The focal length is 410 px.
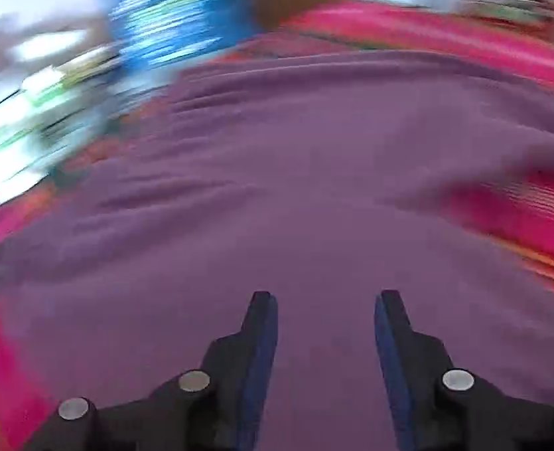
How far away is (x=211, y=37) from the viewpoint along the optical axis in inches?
32.40

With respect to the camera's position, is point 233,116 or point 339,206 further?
point 233,116

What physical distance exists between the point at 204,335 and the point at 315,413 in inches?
2.96

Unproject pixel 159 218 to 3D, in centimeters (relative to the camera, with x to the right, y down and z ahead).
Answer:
(-8.3, -0.4, 28.2)

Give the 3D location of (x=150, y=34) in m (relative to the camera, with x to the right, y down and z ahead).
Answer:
(-0.288, -0.409, 0.803)

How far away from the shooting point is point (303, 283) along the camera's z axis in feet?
0.772

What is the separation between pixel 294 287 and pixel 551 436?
0.578 feet

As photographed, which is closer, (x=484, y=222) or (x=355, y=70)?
(x=484, y=222)

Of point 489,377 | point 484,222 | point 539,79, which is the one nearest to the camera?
point 489,377

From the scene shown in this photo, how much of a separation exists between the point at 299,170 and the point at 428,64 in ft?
0.679

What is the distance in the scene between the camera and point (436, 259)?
9.30 inches

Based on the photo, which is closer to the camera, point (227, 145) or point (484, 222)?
point (484, 222)

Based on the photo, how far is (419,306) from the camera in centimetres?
21.9

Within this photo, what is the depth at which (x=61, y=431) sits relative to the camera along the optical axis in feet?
0.239

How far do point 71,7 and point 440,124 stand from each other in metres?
1.806

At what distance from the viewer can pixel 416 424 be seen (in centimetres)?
7.8

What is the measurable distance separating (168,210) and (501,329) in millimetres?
231

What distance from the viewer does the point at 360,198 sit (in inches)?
10.84

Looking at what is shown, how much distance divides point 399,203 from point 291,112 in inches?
5.73

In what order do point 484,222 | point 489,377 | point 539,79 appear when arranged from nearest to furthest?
1. point 489,377
2. point 484,222
3. point 539,79

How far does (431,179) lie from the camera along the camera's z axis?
0.907 feet

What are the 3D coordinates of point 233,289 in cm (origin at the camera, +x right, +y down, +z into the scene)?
(-2.6, 3.8, 23.9)

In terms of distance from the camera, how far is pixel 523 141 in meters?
0.295
